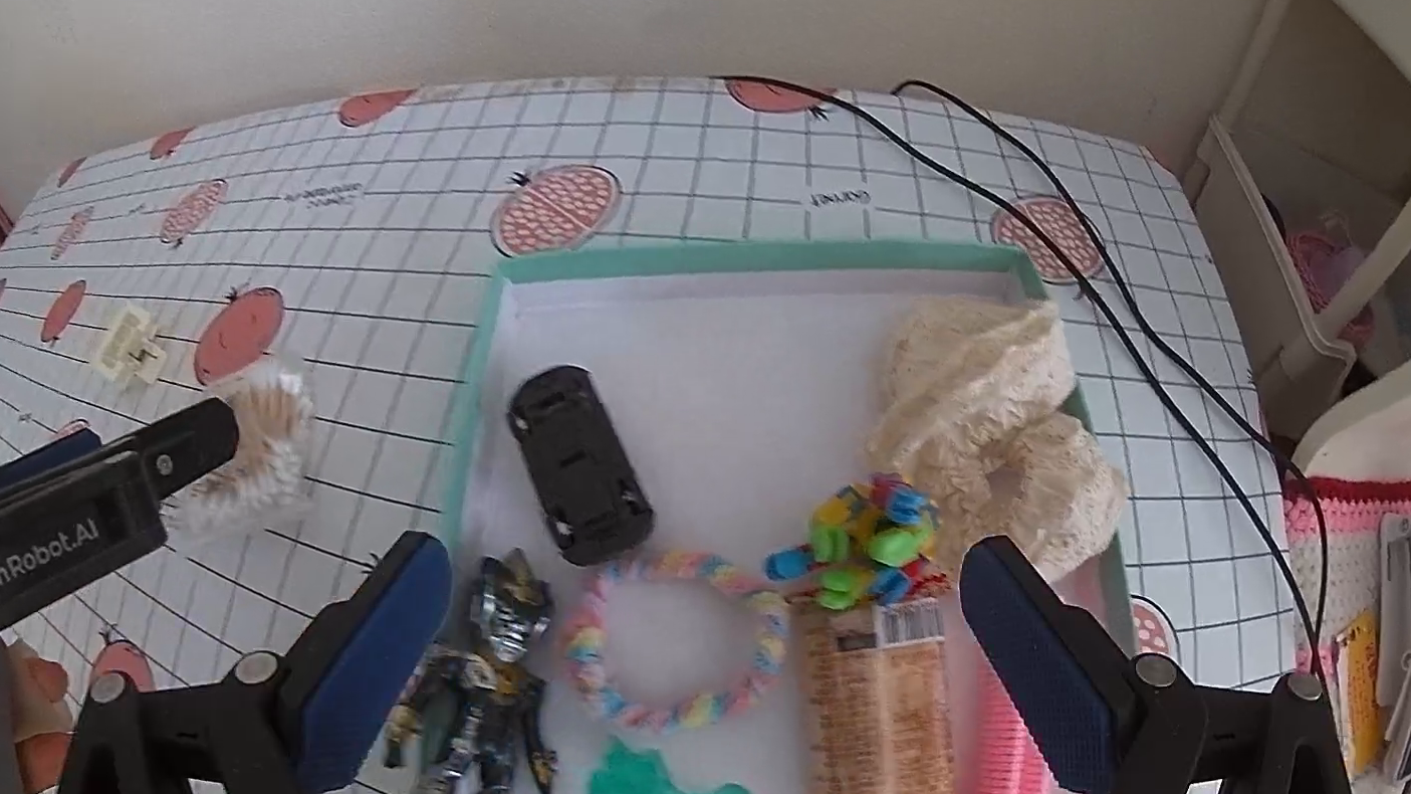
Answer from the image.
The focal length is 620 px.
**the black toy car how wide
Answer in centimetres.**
3.5

